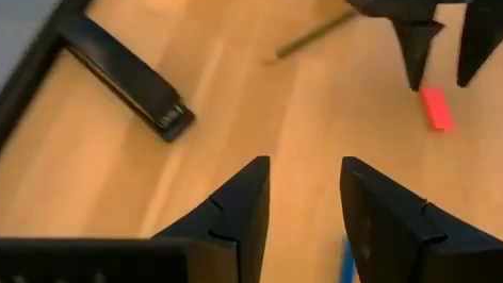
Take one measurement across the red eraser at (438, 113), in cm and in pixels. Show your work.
Physical span ~ 4.6 cm
Edge pixels: (430, 88), (444, 130)
Apparent span = sqrt((444 - 430)**2 + (130 - 88)**2) = 44 px
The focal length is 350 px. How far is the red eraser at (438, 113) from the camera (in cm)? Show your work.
Distance from the camera = focal length * physical span / apparent span = 350 * 4.6 / 44 = 36.6 cm
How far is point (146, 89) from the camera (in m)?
0.285
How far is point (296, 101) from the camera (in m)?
0.350
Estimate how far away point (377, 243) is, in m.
0.076
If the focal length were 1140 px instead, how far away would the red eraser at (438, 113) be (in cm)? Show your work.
Distance from the camera = focal length * physical span / apparent span = 1140 * 4.6 / 44 = 119.2 cm
